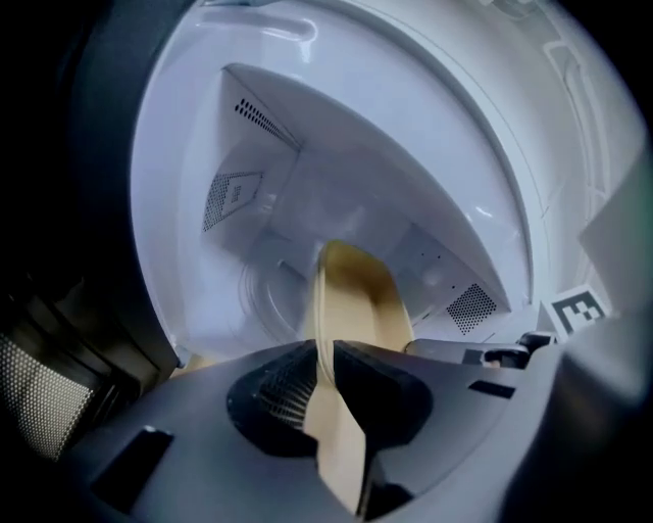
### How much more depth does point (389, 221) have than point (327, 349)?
212mm.

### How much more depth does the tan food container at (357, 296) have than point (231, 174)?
84mm.

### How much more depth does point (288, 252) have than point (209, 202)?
183mm.

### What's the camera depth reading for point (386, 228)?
327mm.

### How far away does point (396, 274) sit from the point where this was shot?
317mm.

